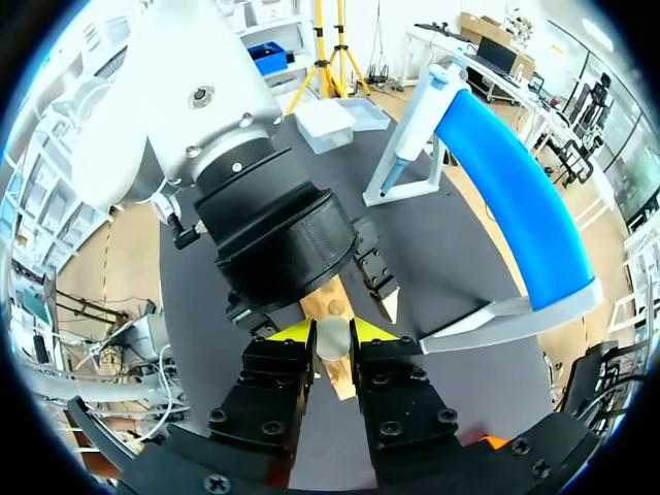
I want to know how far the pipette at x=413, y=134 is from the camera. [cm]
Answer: 21.3 cm
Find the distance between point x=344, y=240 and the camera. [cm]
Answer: 8.9 cm
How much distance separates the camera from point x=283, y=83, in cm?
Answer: 158.7 cm
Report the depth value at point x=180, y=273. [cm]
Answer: 37.0 cm
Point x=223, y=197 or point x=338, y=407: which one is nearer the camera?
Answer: point x=223, y=197
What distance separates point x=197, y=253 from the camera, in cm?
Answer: 38.9 cm
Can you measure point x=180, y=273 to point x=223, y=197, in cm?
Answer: 37.9 cm
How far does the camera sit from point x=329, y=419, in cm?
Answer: 25.7 cm
